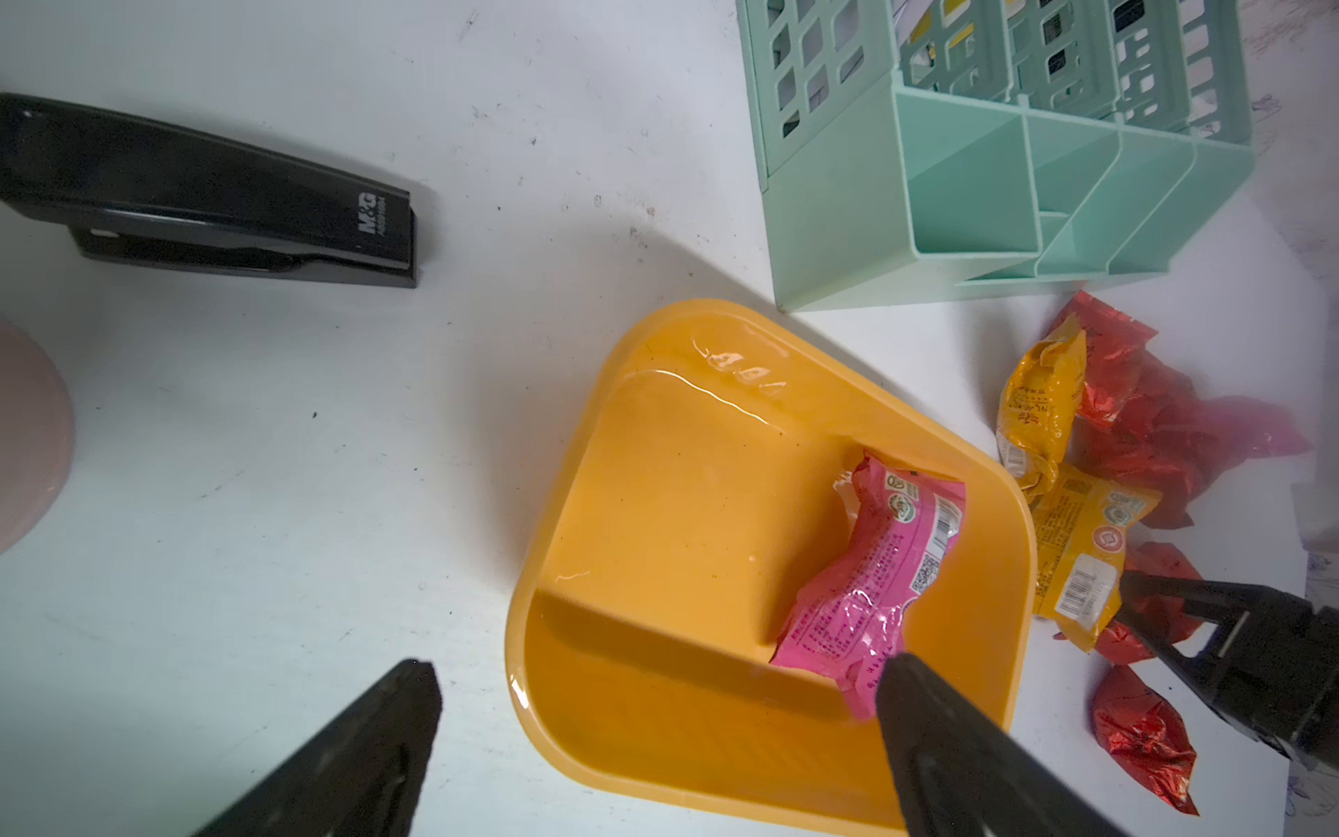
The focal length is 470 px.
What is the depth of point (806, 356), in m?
0.188
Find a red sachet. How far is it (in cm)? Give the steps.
Pixel: (1137, 722)
Edges: (1125, 771), (1180, 716)
Size in pixels = √((1180 - 1125)² + (771 - 716)²) = 78 px
Physical size ≈ 5.1 cm
Depth = focal length · physical size / size in pixels = 470 · 5.1 / 78 = 30.7 cm
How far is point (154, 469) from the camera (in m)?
0.163
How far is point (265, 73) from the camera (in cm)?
18.1
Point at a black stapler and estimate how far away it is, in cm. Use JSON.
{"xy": [164, 196], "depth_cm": 13.6}
